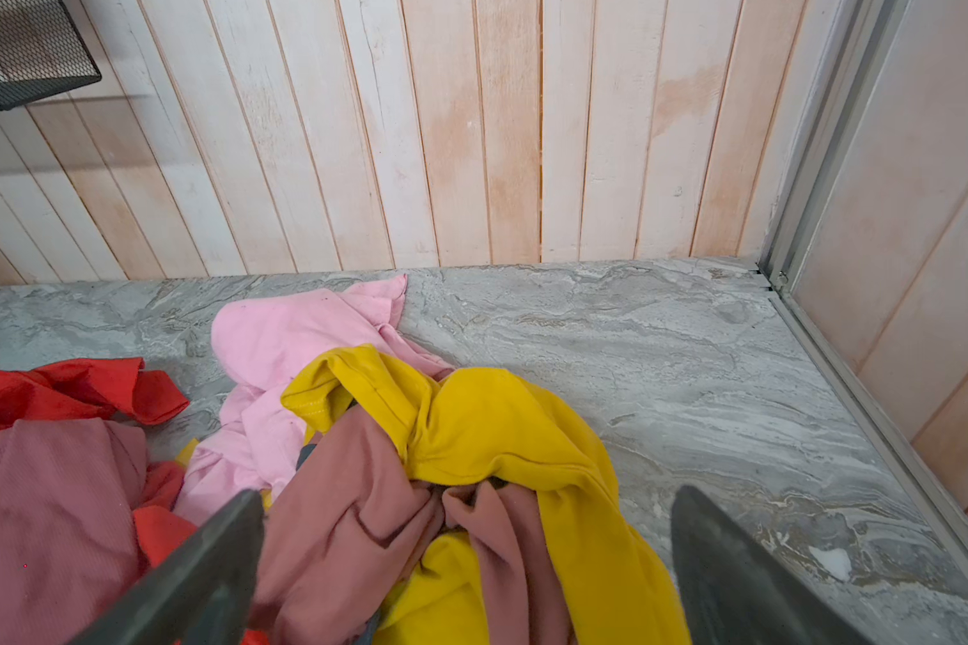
The distance between the lens and the mustard-yellow garment @ (476, 427) is 28 cm.
Aligning the TCP with the cloth @ (271, 334) requires a shift to the left.
The cloth @ (271, 334) lies ahead of the gripper tips, along the gripper axis, by 25 cm.
